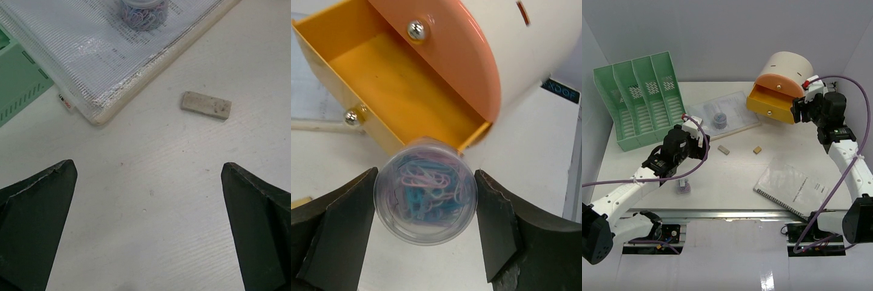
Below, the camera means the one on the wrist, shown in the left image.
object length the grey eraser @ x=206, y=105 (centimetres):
5.6
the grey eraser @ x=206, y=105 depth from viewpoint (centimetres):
30.2
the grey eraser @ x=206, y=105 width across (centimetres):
2.2
